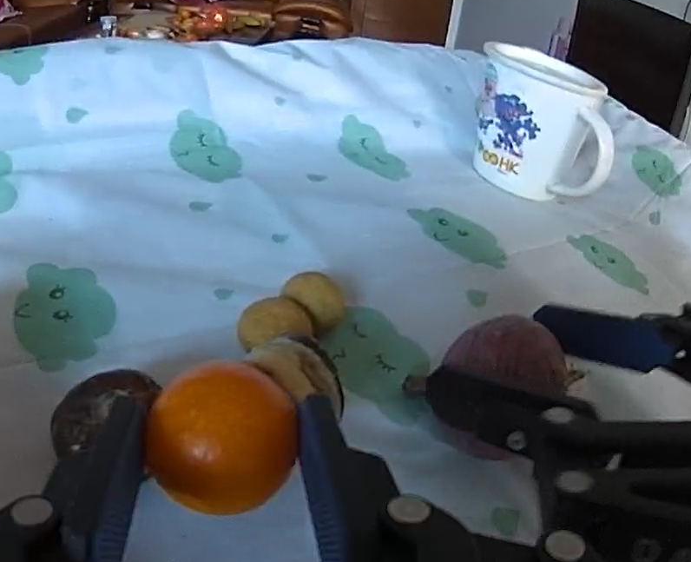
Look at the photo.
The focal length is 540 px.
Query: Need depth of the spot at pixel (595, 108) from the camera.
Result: ~33.7 cm.
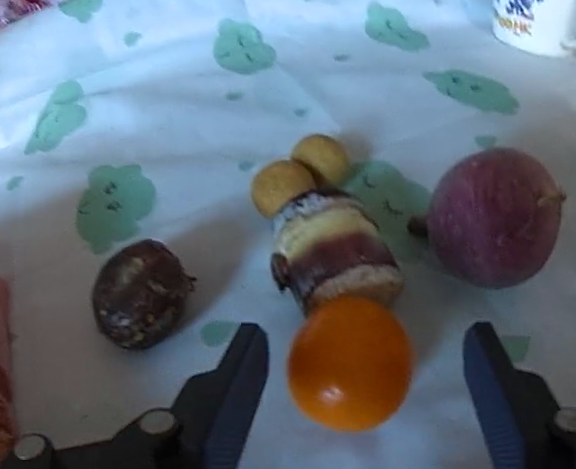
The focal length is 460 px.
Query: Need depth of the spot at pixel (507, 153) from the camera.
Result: ~14.0 cm.
